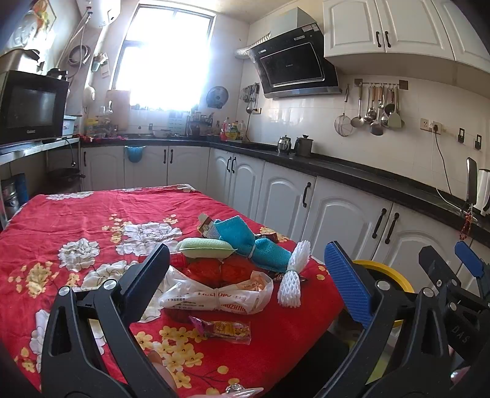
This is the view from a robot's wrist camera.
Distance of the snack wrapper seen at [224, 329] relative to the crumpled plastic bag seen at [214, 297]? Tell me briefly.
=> Just about 0.050 m.
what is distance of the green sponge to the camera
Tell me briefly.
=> Depth: 0.278 m.
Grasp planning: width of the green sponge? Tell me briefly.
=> It measures about 0.031 m.
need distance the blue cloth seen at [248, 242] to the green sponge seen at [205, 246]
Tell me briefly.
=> approx 0.088 m
